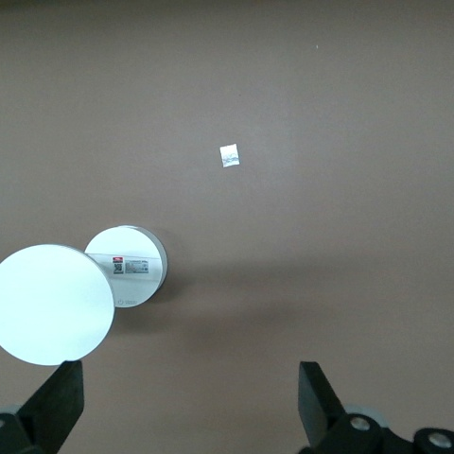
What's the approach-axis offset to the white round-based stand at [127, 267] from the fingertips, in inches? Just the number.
14.4
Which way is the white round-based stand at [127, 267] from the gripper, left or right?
left
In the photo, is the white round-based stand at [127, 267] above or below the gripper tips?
above
